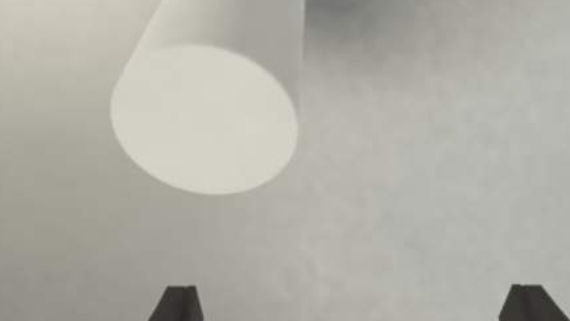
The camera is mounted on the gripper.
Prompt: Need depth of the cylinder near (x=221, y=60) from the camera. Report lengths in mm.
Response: 78

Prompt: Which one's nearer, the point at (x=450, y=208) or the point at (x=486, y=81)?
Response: point at (x=486, y=81)

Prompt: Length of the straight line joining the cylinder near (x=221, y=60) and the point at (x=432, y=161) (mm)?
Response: 131

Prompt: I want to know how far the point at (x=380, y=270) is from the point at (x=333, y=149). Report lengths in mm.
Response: 74

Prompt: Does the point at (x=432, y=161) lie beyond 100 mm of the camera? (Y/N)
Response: Y

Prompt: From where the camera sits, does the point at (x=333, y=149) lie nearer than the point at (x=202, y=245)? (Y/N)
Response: Y

